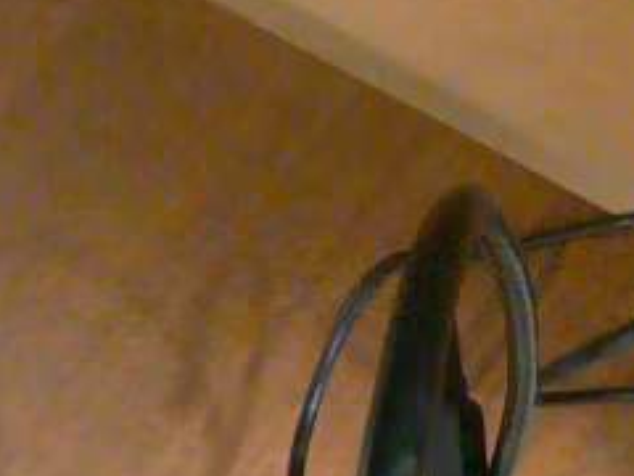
Of pixel (455, 64) and pixel (254, 6), the lower depth value goes to pixel (455, 64).
In camera coordinates, pixel (220, 239) has a depth of 37.9 cm.
Pixel (30, 133) is at a depth of 42.3 cm.
